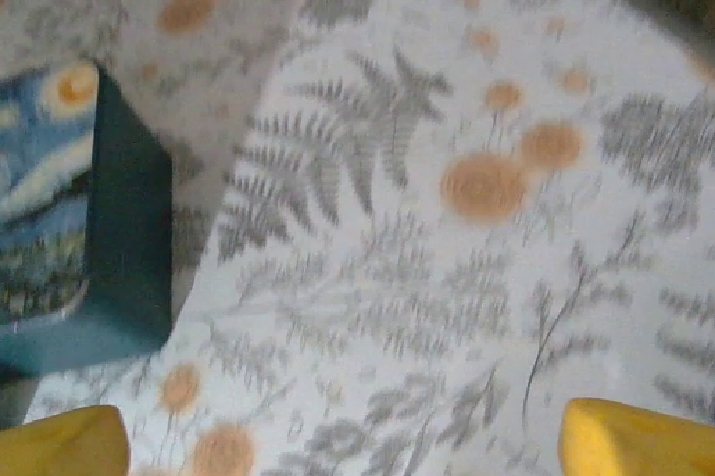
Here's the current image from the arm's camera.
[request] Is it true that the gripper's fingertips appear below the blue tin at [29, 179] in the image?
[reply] yes
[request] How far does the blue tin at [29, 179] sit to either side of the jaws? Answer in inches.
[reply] left by 5.1
